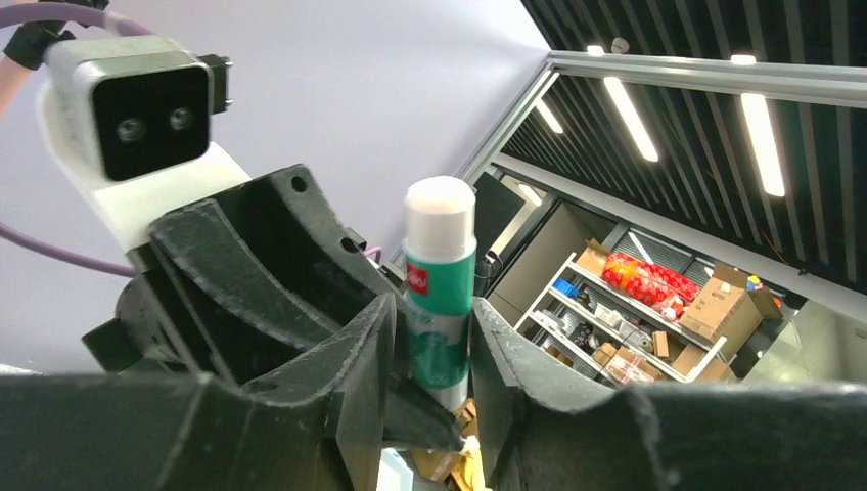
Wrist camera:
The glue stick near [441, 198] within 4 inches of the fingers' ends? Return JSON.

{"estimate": true}

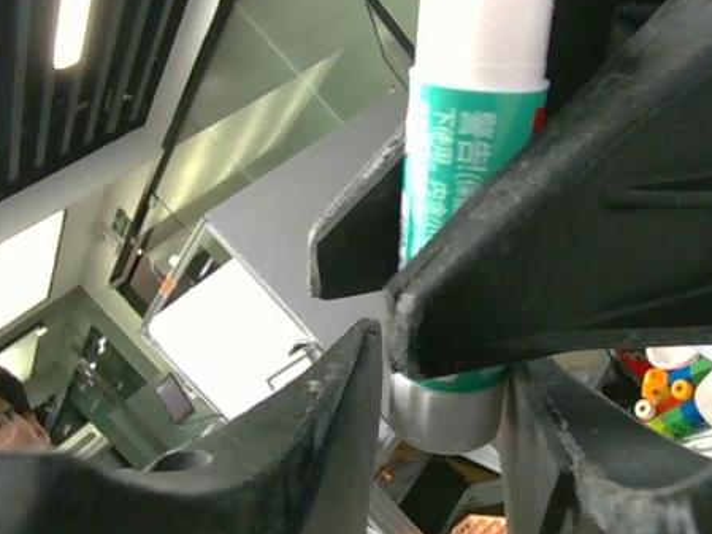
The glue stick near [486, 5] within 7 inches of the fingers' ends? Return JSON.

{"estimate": true}

